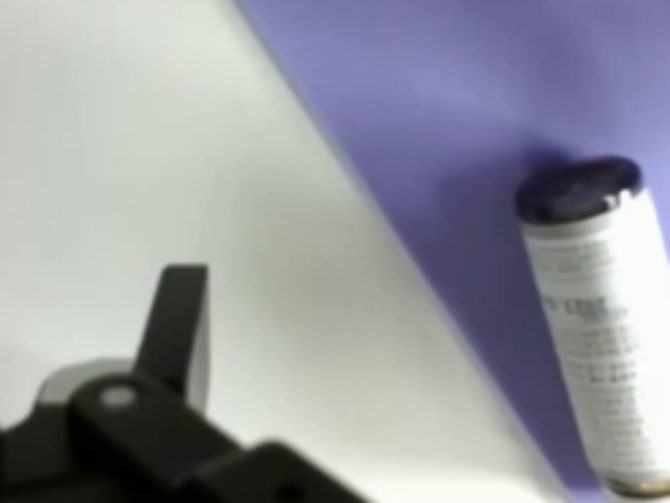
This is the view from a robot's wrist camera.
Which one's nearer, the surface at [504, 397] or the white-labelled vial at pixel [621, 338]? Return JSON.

{"result": "white-labelled vial at pixel [621, 338]"}

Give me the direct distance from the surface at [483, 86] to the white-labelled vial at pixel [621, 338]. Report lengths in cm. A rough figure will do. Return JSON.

{"result_cm": 5}

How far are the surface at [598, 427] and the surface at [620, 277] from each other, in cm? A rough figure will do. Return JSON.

{"result_cm": 3}

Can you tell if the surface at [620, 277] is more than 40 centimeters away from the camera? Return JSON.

{"result": false}

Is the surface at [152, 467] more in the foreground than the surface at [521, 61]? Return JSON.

{"result": true}

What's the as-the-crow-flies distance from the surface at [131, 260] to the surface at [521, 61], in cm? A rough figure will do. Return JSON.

{"result_cm": 9}

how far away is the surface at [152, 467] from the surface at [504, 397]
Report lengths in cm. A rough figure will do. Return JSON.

{"result_cm": 12}

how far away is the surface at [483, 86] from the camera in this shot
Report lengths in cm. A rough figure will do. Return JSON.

{"result_cm": 19}

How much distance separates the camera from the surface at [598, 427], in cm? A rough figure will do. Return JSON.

{"result_cm": 19}

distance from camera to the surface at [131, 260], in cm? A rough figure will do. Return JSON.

{"result_cm": 20}

